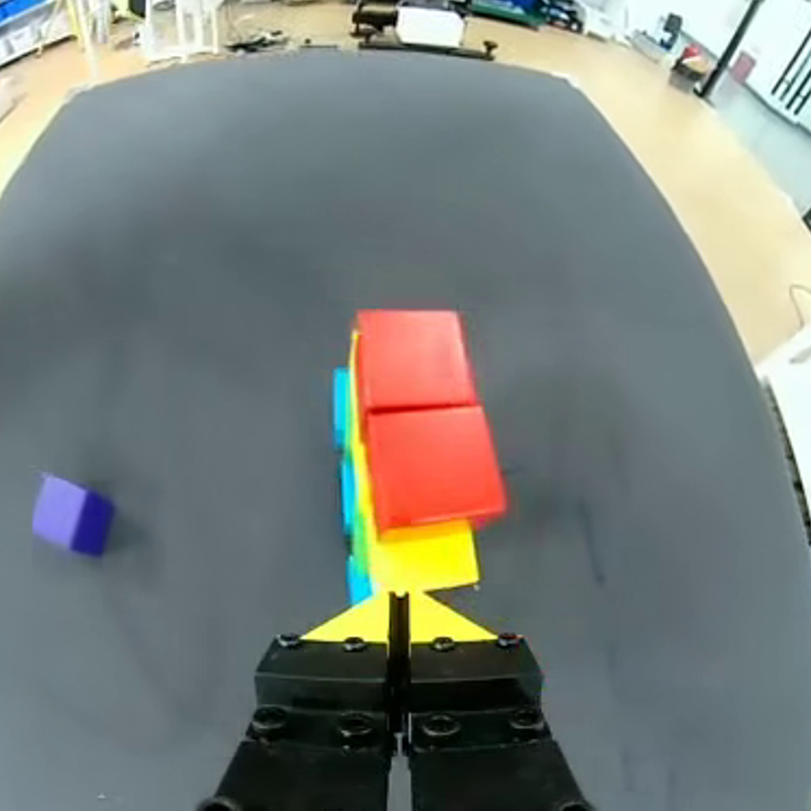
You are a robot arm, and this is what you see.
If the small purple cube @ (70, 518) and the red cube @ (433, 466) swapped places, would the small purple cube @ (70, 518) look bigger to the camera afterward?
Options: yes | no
yes
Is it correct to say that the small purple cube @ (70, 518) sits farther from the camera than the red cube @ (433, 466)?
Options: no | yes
yes
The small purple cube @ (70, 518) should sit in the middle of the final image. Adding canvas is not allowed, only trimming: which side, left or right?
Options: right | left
right
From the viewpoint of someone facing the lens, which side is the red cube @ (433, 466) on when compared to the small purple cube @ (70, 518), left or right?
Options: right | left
left
